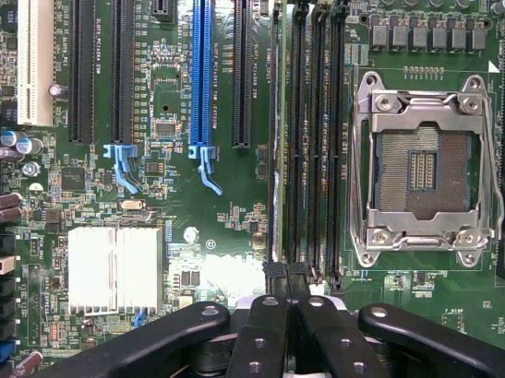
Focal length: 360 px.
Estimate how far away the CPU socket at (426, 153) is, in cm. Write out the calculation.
Actual span: about 8.4 cm
Endpoints: (426, 91), (426, 250)
Apparent span = 250 - 91 = 159 px
Distance = focal length * actual span / apparent span = 360 * 8.4 / 159 = 19.0 cm
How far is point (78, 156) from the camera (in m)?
0.19
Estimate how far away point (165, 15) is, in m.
0.18
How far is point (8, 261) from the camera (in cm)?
18.5
